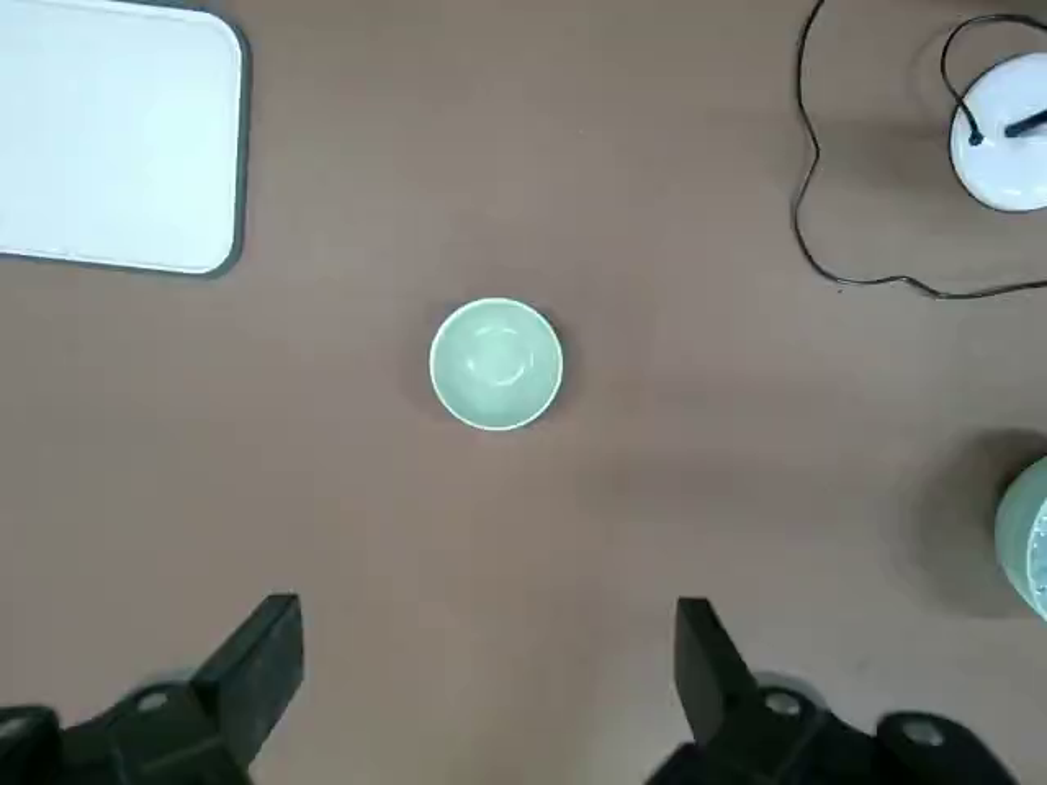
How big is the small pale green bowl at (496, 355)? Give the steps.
Real span ≈ 12.4 cm
Edge pixels: (496, 298), (496, 430)
Span in pixels = 430 - 298 = 132 px
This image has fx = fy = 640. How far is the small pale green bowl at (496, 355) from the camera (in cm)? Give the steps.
Depth = focal length · real span / span in pixels = 640 · 12.4 / 132 = 60.1 cm
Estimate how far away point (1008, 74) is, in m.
0.576
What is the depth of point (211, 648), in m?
0.676
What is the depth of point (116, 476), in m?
0.652
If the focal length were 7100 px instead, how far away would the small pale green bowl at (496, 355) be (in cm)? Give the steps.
Depth = focal length · real span / span in pixels = 7100 · 12.4 / 132 = 667.0 cm
